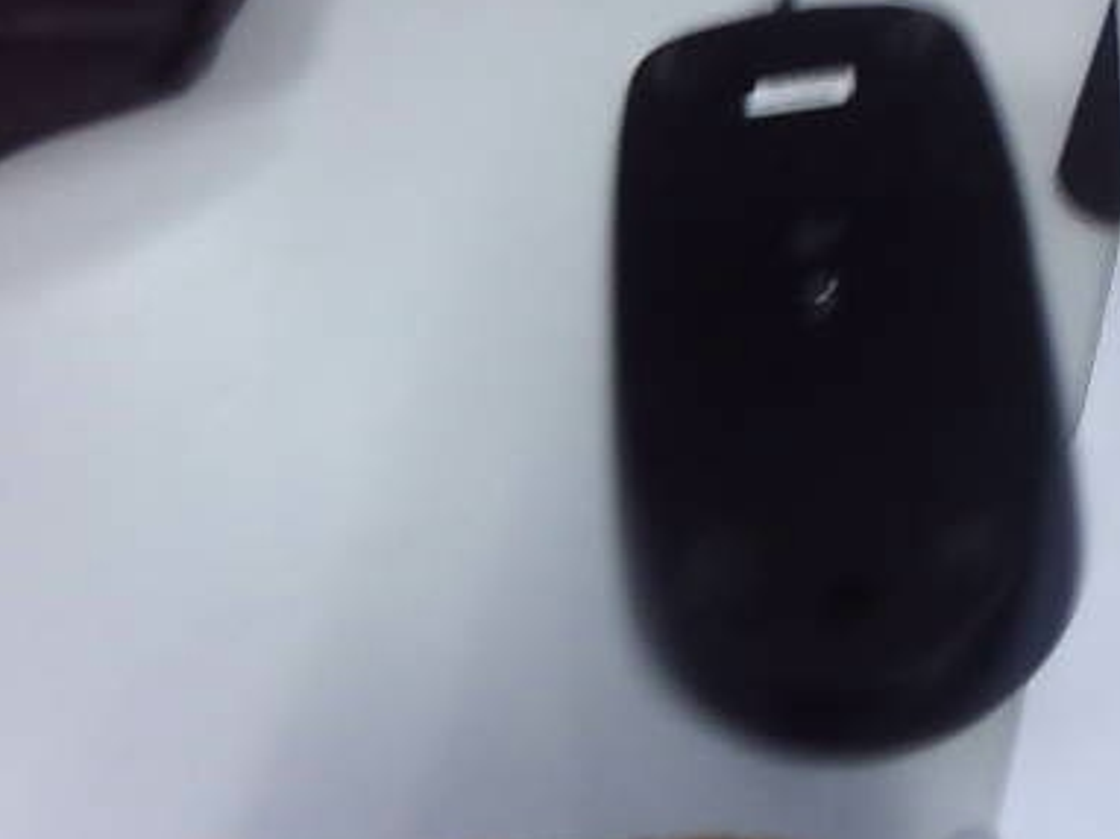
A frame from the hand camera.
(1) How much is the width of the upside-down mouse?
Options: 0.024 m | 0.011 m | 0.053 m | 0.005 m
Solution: 0.053 m
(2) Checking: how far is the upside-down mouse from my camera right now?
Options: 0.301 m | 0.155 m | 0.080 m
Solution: 0.155 m
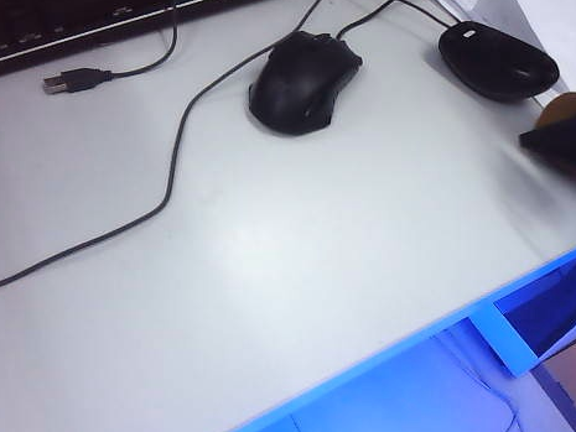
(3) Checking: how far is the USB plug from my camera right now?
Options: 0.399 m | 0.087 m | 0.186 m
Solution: 0.399 m
